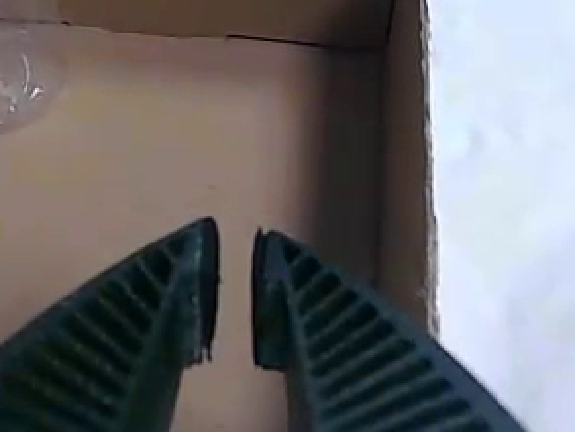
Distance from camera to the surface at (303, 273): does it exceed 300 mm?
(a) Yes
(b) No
(b)
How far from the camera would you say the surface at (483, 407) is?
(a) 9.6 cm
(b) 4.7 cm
(a)
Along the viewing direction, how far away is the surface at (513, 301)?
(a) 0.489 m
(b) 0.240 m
(b)
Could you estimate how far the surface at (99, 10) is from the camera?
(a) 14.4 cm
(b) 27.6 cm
(b)
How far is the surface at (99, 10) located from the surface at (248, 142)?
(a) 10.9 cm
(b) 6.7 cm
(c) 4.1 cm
(b)
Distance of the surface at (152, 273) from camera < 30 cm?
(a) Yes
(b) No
(a)
